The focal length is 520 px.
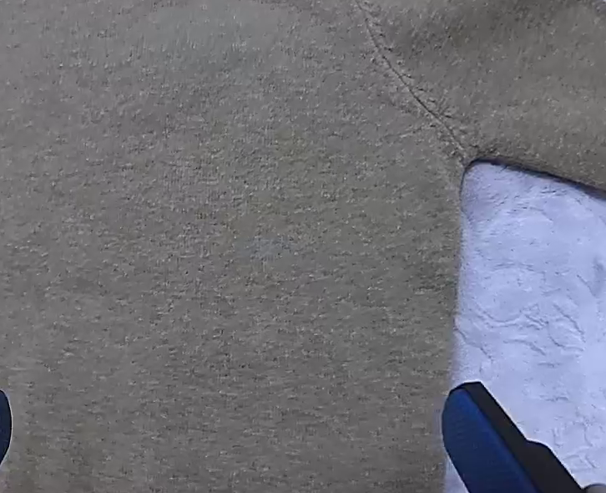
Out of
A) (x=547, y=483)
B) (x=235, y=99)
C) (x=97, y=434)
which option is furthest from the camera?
(x=235, y=99)

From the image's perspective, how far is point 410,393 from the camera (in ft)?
0.777

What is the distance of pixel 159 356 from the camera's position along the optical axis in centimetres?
24.3

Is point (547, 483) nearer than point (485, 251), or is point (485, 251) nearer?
point (547, 483)

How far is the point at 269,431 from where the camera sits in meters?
0.235

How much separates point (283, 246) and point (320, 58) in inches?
4.28

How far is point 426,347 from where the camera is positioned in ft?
0.789

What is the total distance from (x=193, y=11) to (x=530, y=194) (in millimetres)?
218

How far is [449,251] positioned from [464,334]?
42 mm

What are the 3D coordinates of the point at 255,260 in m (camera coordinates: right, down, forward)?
(-0.023, 0.007, 0.253)

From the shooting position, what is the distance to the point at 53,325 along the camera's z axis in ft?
0.802

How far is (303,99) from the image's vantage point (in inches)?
10.64

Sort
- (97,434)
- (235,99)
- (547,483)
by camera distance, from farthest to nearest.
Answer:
1. (235,99)
2. (97,434)
3. (547,483)

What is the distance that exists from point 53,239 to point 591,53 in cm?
33.4

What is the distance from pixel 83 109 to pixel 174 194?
78 mm

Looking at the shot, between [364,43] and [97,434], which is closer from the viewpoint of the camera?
[97,434]

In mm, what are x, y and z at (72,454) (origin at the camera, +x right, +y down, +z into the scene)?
(-116, 110, 230)

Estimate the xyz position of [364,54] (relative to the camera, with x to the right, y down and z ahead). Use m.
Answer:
(0.037, -0.107, 0.274)

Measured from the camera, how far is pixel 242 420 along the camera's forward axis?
0.236 meters

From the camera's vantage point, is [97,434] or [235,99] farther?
[235,99]

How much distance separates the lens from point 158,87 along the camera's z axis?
27.0 centimetres

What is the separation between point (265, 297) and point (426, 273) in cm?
8.0

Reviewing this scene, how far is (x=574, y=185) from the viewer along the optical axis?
9.99 inches
